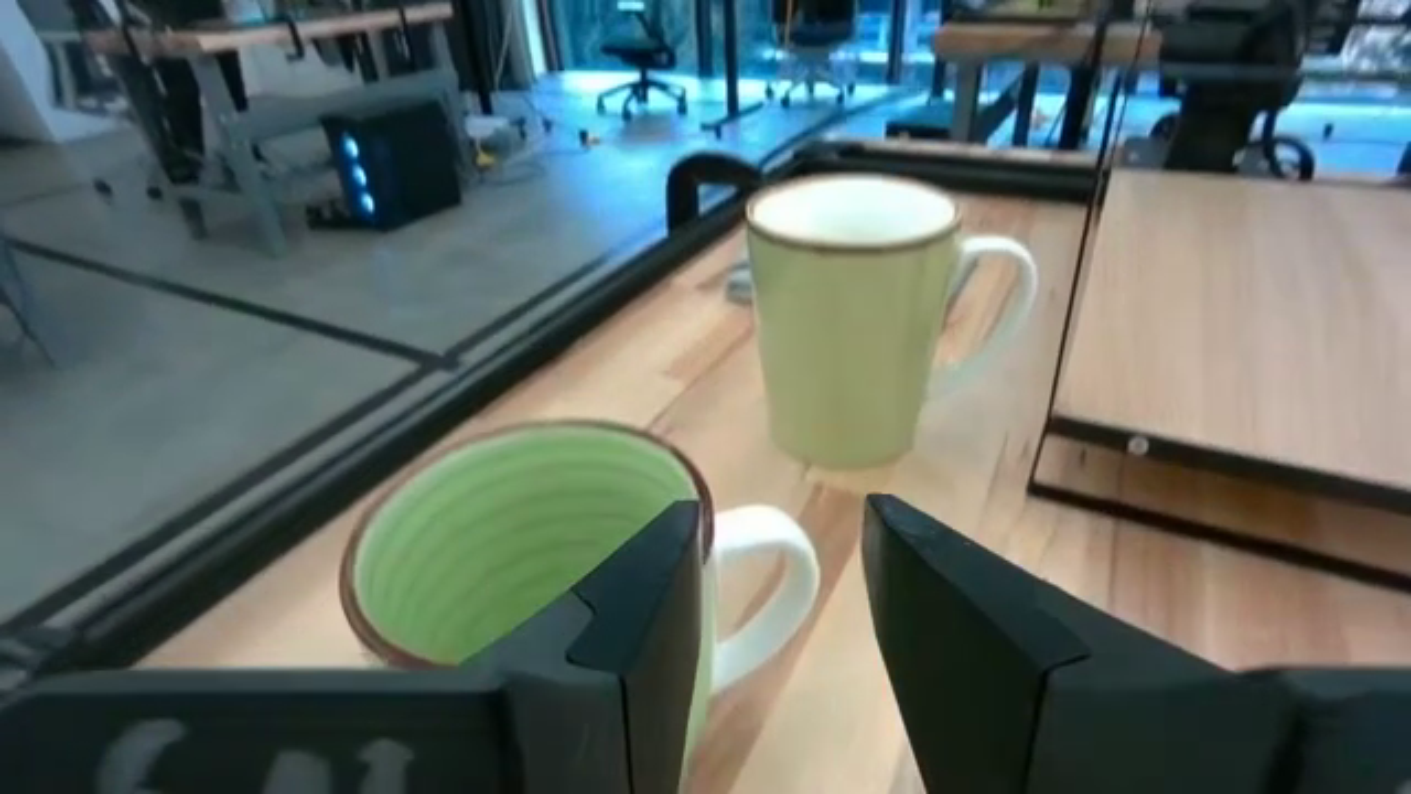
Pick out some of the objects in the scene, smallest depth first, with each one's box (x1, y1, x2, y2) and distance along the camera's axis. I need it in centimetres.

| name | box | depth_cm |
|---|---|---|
| green mug | [340, 421, 820, 748] | 20.7 |
| green mug | [747, 174, 1038, 468] | 29.0 |
| wooden desk | [1047, 172, 1411, 591] | 35.8 |
| wooden desk | [146, 198, 1411, 794] | 45.1 |
| wooden desk | [933, 22, 1162, 66] | 176.4 |
| wooden desk | [84, 2, 452, 57] | 274.8 |
| black computer tower | [322, 101, 461, 232] | 324.6 |
| black office chair | [597, 0, 688, 119] | 497.9 |

